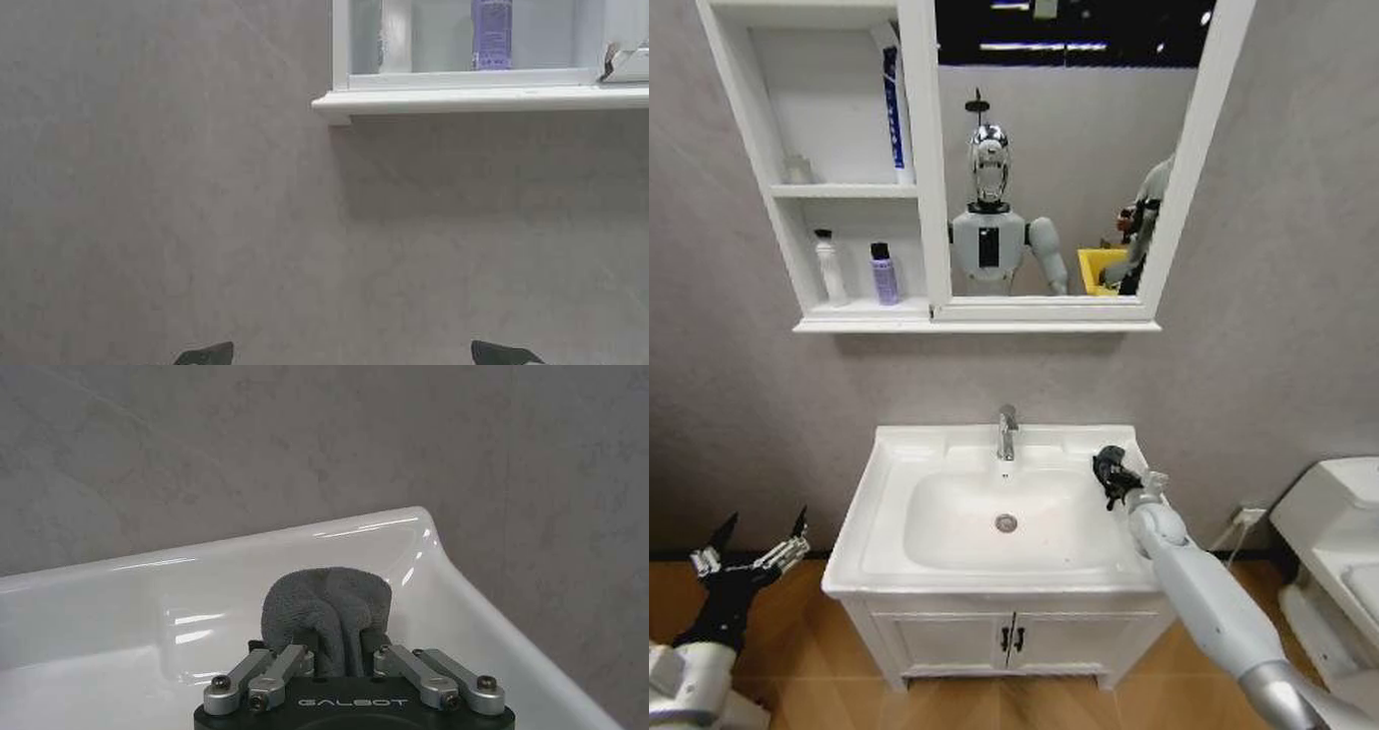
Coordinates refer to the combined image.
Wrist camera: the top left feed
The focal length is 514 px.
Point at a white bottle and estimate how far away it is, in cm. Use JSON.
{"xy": [397, 10], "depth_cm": 56.7}
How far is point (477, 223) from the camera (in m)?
0.645
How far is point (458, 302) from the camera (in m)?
0.657
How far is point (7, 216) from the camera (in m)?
0.727
